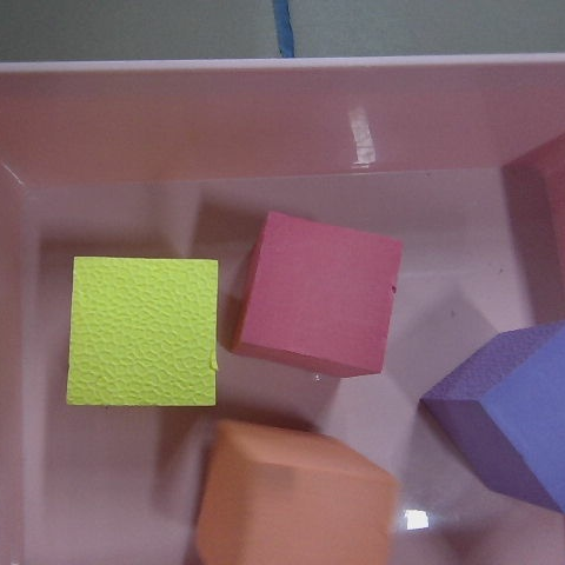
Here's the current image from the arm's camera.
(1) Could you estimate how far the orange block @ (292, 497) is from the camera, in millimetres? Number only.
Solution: 204
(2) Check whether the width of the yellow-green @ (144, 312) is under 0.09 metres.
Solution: yes
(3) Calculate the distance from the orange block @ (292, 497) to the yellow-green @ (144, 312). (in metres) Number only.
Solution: 0.093
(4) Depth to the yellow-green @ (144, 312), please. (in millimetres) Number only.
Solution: 229
